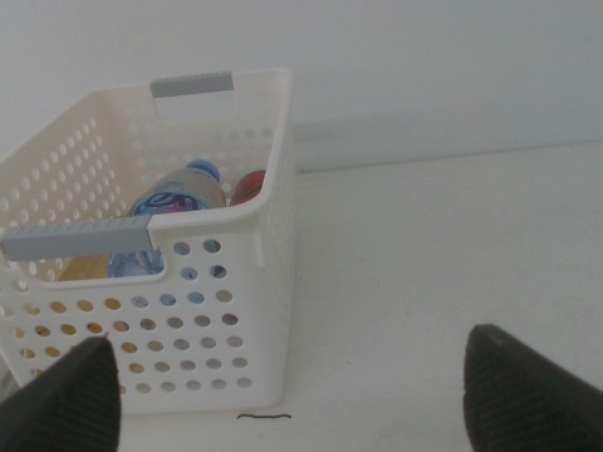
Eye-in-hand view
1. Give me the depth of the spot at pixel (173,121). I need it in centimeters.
50.0 cm.
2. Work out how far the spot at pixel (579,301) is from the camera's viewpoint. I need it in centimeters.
39.8 cm.
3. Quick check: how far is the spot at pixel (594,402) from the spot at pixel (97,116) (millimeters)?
469 mm.
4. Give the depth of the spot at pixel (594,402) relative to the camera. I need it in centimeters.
8.7 cm.
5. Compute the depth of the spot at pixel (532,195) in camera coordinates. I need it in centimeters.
53.9 cm.
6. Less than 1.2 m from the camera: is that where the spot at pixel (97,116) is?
Yep.
